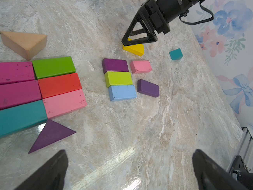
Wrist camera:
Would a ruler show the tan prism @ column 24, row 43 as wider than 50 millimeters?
No
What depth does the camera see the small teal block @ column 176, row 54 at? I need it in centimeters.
45.9 centimeters
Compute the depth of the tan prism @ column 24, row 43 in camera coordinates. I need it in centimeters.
19.3 centimeters
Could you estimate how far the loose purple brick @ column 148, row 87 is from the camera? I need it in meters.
0.324 meters
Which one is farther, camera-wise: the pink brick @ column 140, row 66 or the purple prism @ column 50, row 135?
The pink brick
